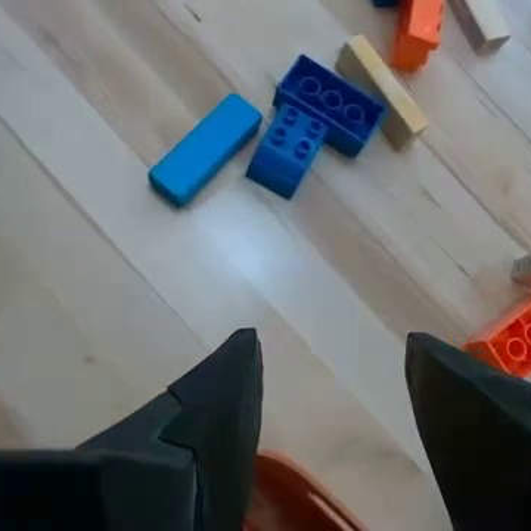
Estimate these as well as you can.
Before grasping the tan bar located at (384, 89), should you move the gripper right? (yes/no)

Yes

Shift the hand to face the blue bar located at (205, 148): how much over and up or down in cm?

Adjust 6.3 cm to the left and 2.3 cm up.

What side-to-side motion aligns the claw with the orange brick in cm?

For the orange brick: 12.7 cm to the right.

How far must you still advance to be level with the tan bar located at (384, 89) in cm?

23.0 cm ahead.

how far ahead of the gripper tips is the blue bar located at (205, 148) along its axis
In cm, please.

18.9 cm more.

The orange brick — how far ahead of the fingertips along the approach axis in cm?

Roughly 15.8 cm.

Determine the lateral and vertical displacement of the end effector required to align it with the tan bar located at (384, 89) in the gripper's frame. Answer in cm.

To center the tan bar located at (384, 89) on the tool axis, the gripper moves 4.6 cm to the right and 5.5 cm up.

